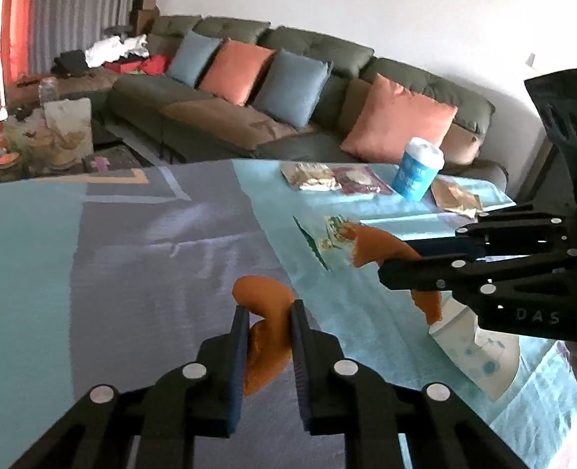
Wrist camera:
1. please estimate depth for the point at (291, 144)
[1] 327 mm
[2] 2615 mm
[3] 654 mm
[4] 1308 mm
4
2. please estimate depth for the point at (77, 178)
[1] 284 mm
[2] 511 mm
1
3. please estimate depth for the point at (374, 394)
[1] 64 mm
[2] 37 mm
1
